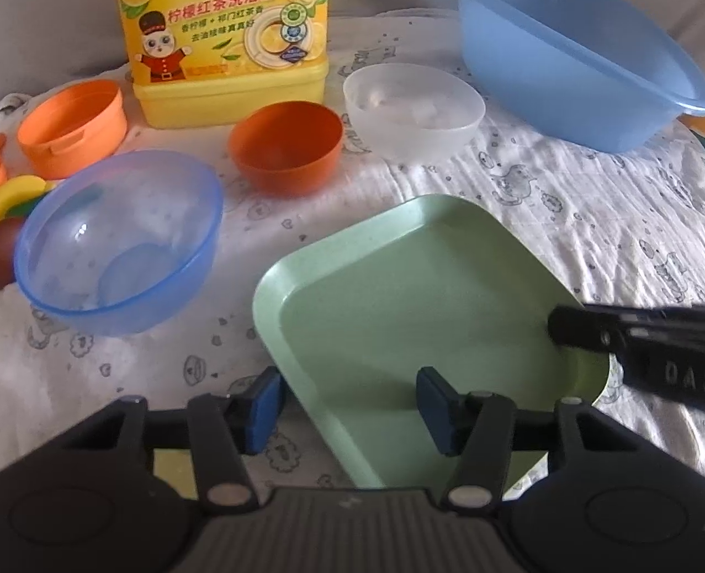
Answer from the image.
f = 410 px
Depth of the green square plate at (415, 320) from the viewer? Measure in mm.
192

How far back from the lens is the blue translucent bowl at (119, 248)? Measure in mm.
202

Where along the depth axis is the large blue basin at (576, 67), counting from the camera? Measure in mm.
213

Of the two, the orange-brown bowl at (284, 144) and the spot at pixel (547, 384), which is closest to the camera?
spot at pixel (547, 384)

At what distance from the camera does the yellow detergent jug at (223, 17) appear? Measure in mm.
212

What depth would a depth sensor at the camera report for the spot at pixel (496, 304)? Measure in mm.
199

